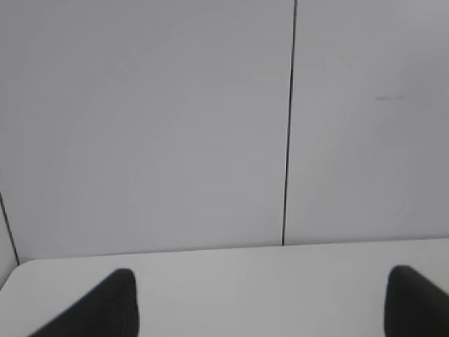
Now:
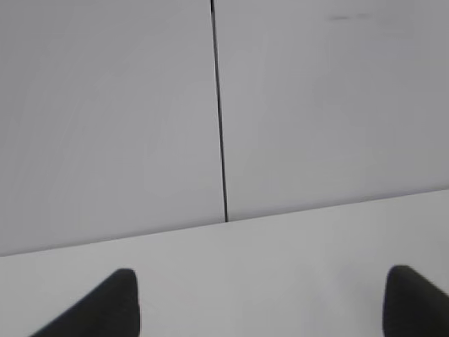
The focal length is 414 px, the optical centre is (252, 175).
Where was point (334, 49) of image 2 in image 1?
[378, 120]
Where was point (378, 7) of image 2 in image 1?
[414, 91]
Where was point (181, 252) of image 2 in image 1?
[250, 265]
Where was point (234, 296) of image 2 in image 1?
[289, 301]
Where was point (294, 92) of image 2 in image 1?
[344, 150]
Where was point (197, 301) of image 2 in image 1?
[262, 302]
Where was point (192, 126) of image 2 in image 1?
[264, 170]
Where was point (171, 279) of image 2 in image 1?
[243, 284]
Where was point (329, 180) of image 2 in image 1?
[368, 219]
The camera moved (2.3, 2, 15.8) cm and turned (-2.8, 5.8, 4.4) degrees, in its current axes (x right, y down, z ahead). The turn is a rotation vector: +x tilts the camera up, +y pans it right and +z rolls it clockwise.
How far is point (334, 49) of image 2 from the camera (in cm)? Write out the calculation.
Match in image 1: (378, 120)
Lens distortion: small
Corrected for the turn = (378, 120) rotated by (2.8, -5.8, -4.4) degrees = (329, 93)
Shift in y = 93 - 49 = 44 px
Pixels from centre = 93 - 175 = -82 px
Depth = (focal length × move down - pixels from centre × move ahead) / shift = (414 × 2 - (-82) × 15.8) / 44 = (828 - (-1295.6)) / 44 = 2123.6 / 44 = 48.3 cm
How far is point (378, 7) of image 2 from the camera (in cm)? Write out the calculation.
Match in image 1: (414, 91)
Lens distortion: small
Corrected for the turn = (414, 91) rotated by (2.8, -5.8, -4.4) degrees = (362, 62)
Shift in y = 62 - 7 = 55 px
Pixels from centre = 62 - 175 = -113 px
Depth = (focal length × move down - pixels from centre × move ahead) / shift = (414 × 2 - (-113) × 15.8) / 55 = (828 - (-1785.4)) / 55 = 2613.4 / 55 = 47.5 cm
